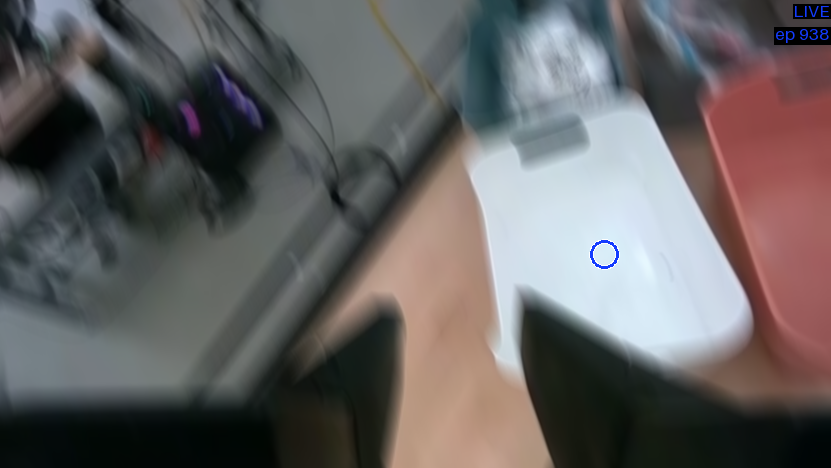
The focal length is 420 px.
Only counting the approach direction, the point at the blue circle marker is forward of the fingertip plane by 8.5 in.
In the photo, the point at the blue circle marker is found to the right of the gripper.
